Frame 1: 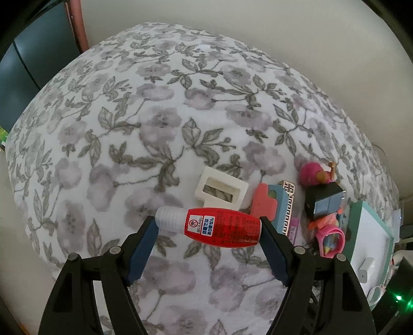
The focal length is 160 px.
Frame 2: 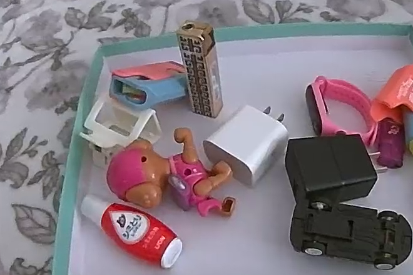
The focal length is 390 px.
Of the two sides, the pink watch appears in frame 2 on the right.
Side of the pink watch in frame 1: right.
